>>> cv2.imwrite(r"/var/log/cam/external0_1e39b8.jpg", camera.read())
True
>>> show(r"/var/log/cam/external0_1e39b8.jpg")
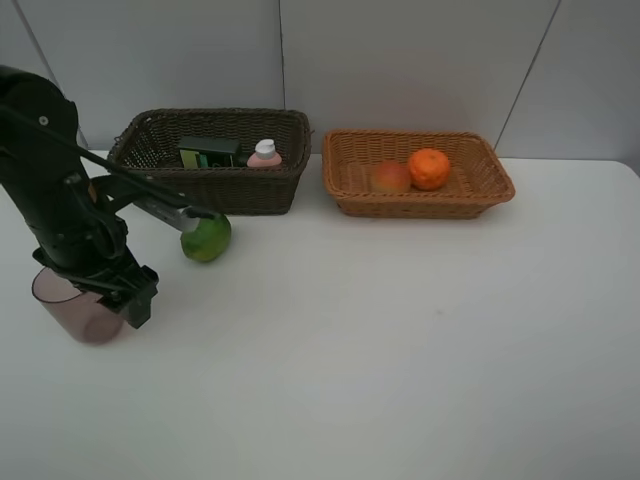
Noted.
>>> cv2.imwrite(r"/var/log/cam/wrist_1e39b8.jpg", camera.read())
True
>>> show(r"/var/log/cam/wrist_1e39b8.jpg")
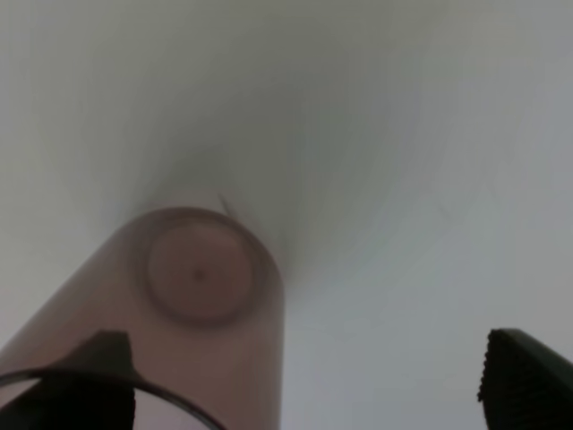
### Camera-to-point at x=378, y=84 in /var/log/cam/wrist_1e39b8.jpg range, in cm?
19 centimetres

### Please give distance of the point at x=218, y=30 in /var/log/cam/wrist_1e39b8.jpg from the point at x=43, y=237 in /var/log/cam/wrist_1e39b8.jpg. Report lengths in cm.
11 centimetres

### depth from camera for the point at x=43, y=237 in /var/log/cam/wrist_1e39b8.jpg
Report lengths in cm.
22 centimetres

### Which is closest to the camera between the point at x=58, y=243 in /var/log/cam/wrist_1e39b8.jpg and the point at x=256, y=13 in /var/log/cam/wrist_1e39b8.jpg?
the point at x=256, y=13 in /var/log/cam/wrist_1e39b8.jpg

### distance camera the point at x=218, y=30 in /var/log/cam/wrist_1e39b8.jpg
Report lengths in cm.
19 centimetres

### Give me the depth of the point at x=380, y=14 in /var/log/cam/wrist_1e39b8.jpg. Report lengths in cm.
18 centimetres

